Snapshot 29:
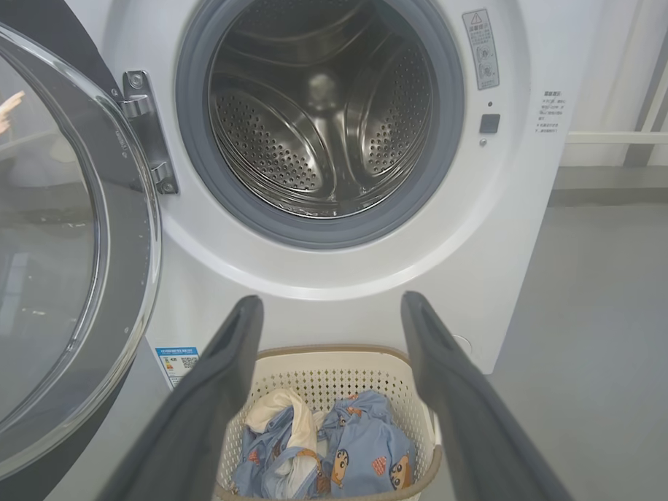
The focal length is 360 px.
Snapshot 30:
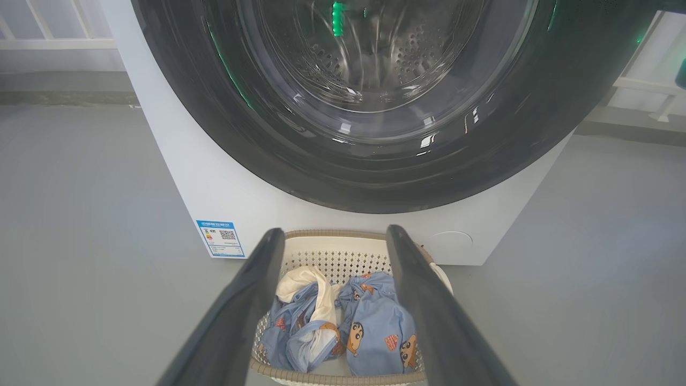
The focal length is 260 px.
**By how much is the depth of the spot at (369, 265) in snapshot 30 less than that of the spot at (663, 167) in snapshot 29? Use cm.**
91.1

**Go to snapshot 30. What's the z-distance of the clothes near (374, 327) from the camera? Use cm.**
39.8

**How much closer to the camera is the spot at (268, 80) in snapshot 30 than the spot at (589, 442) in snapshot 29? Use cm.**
22.8

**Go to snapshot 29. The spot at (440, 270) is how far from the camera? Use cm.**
51.9

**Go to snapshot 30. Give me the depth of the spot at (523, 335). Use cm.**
46.7

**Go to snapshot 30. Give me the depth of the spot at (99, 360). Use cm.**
40.5

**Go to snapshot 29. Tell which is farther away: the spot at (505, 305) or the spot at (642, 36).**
spot at (642, 36)

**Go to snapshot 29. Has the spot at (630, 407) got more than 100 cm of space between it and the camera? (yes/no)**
No

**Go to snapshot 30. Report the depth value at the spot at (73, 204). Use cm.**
65.0

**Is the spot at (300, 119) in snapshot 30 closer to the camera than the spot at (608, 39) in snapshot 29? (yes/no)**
Yes

